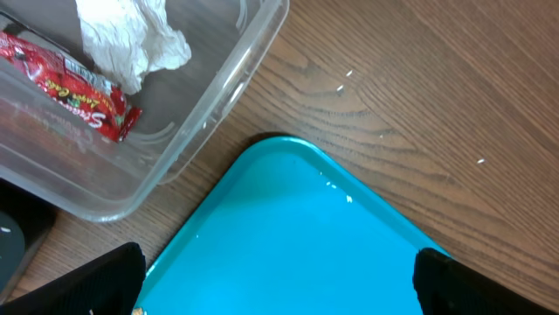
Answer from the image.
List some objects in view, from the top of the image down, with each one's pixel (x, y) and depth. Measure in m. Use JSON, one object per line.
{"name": "crumpled white tissue", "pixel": [127, 40], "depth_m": 0.178}
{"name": "red candy wrapper", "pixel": [89, 95], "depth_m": 0.194}
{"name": "clear plastic container", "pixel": [46, 150], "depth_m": 0.218}
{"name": "black plastic object", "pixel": [26, 220], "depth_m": 0.198}
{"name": "blue plastic tray", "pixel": [286, 229], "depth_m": 0.260}

